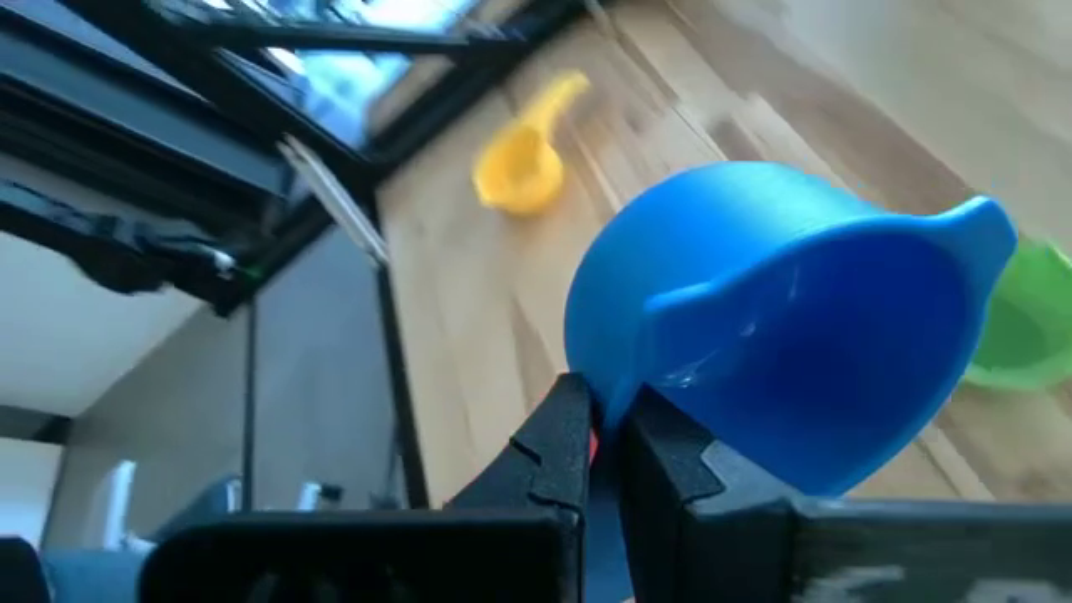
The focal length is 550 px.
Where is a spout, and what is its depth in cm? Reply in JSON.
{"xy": [977, 231], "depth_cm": 8.8}
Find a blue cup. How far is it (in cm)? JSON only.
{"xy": [776, 300], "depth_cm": 14.0}
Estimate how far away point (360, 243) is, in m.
0.571
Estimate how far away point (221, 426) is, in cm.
219.9
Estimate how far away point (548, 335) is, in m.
0.413
